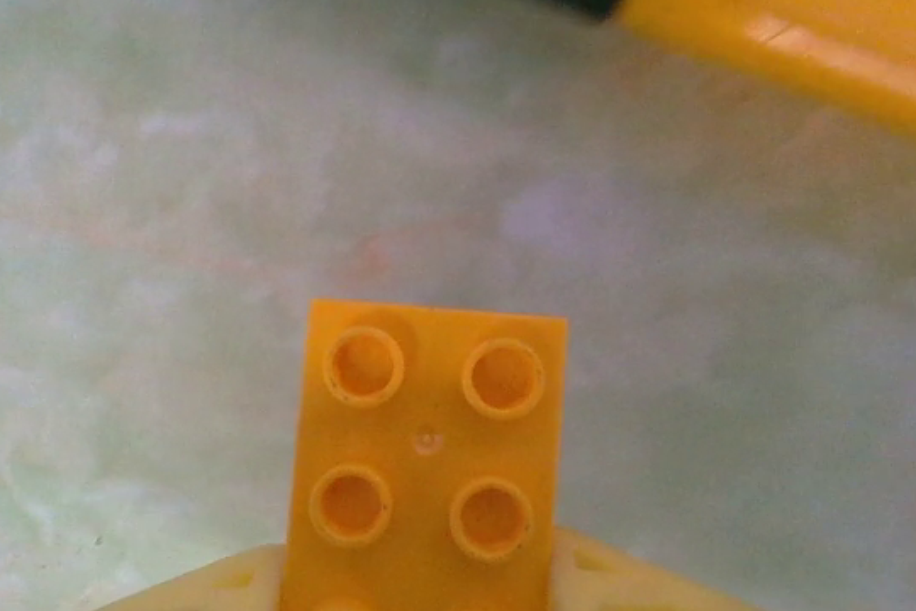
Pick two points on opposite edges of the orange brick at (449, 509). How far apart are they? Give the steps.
Real span ≈ 3.0 cm
Edges: (294, 496), (552, 519)
Apparent span = √((552 − 294)² + (519 − 496)²) = 259 px
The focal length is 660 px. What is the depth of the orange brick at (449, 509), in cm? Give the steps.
Depth = focal length × real span / apparent span = 660 × 3.0 / 259 = 7.6 cm
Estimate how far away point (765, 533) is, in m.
0.14
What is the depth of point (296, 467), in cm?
7.9
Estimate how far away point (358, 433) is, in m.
0.08
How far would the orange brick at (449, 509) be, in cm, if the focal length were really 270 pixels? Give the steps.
Depth = focal length × real span / apparent span = 270 × 3.0 / 259 = 3.1 cm
